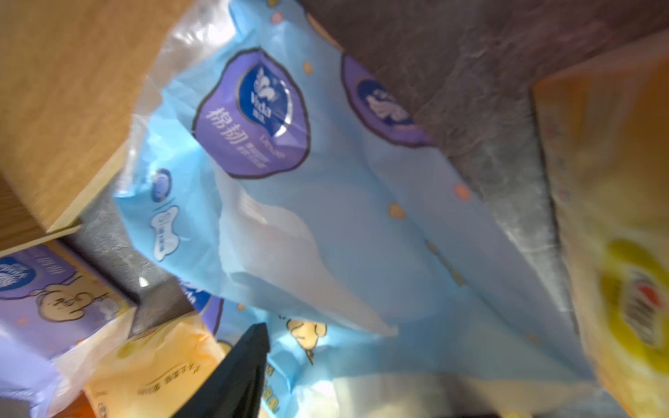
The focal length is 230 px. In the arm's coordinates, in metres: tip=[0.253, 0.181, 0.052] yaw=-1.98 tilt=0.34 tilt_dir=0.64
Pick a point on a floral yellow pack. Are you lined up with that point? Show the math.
Floral yellow pack: pixel (602, 103)
Where the gripper would land: (331, 338)
Gap right in the image ≈ 0.071 m
Gap up in the image ≈ 0.083 m
Image right, in the arm's axes = (cos(yaw), sin(yaw)) = (cos(-1.98), sin(-1.98)) = (-0.398, -0.917)
Image up, in the arm's axes = (-sin(yaw), cos(yaw)) = (0.917, -0.398)
Move = gap right * image right + gap up * image up = 0.071 * (-0.398, -0.917) + 0.083 * (0.917, -0.398) = (0.048, -0.098) m
Goal = tip + move = (0.253, 0.181) + (0.048, -0.098) = (0.301, 0.083) m
Length of the move = sqrt(0.048^2 + (-0.098)^2) = 0.109 m
Lined up (within 0.02 m)? 0.109 >= 0.02, so no
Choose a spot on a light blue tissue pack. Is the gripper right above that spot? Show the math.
Light blue tissue pack: pixel (286, 173)
Where the gripper would land: (331, 338)
Gap right in the image ≈ -0.015 m
Gap up in the image ≈ 0.063 m
Image right, in the arm's axes = (cos(yaw), sin(yaw)) = (cos(-1.98), sin(-1.98)) = (-0.398, -0.917)
Image up, in the arm's axes = (-sin(yaw), cos(yaw)) = (0.917, -0.398)
Move = gap right * image right + gap up * image up = -0.015 * (-0.398, -0.917) + 0.063 * (0.917, -0.398) = (0.064, -0.011) m
Goal = tip + move = (0.253, 0.181) + (0.064, -0.011) = (0.317, 0.170) m
Length of the move = sqrt(0.064^2 + (-0.011)^2) = 0.065 m
Lined up (within 0.02 m)? 0.065 >= 0.02, so no
